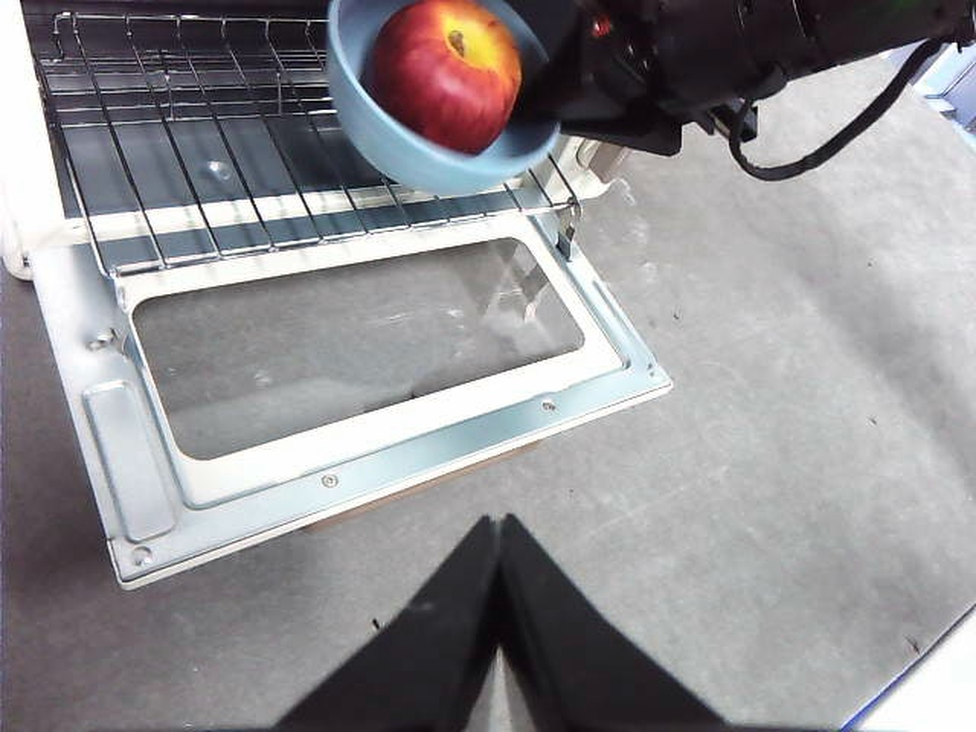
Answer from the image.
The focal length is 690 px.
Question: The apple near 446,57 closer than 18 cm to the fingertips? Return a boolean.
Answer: False

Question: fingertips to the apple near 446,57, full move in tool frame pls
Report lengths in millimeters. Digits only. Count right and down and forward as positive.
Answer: [-24, -91, 218]

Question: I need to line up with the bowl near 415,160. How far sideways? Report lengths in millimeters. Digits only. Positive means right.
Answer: -39

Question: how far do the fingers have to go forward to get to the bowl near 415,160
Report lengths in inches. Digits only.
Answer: 8.6

